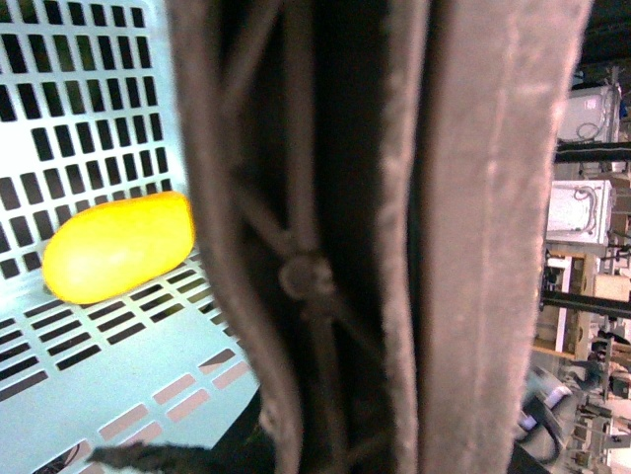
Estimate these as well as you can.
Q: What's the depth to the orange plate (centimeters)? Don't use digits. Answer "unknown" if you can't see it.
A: unknown
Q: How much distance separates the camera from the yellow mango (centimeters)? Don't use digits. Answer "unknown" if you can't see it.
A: Twenty-seven centimetres.
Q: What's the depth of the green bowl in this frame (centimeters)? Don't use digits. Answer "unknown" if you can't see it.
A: unknown
